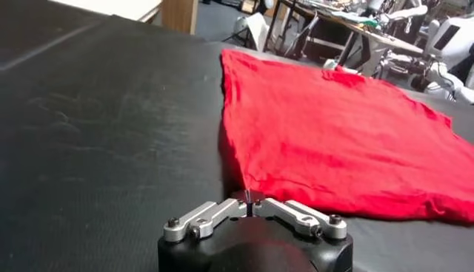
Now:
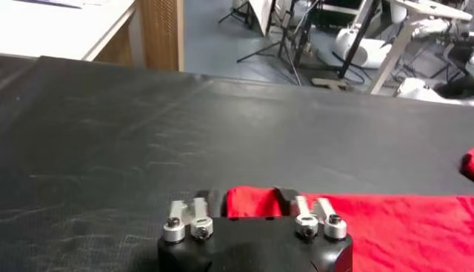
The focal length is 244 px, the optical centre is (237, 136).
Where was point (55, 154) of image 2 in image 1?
[132, 50]
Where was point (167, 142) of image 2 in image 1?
[189, 57]
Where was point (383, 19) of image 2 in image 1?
[363, 54]
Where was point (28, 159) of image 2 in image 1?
[119, 48]
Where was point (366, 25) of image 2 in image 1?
[347, 55]
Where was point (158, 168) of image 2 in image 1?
[185, 64]
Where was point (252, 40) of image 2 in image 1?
hidden
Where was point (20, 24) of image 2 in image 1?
[93, 0]
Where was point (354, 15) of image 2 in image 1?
[341, 50]
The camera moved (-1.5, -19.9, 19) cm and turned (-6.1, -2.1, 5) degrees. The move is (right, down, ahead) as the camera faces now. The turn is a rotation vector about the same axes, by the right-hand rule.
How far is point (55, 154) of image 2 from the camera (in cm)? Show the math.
Same point in image 1: (132, 50)
Lens distortion: small
With the camera's turn undone = (132, 50) rotated by (6.1, 2.1, -5) degrees = (130, 31)
Disparity in y = 31 - 154 = -123 px
Pixels from centre = 31 - 136 = -105 px
Depth = (focal length * move down - pixels from centre * move ahead) / disparity = (244 * (-19.9) - (-105) * 19) / (-123) = (-4855.6 - (-1995)) / (-123) = -2860.6 / (-123) = 23.3 cm
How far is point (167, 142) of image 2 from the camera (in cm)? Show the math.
Same point in image 1: (189, 57)
Lens distortion: small
With the camera's turn undone = (189, 57) rotated by (6.1, 2.1, -5) degrees = (188, 32)
Disparity in y = 32 - 142 = -110 px
Pixels from centre = 32 - 136 = -104 px
Depth = (focal length * move down - pixels from centre * move ahead) / disparity = (244 * (-19.9) - (-104) * 19) / (-110) = (-4855.6 - (-1976)) / (-110) = -2879.6 / (-110) = 26.2 cm
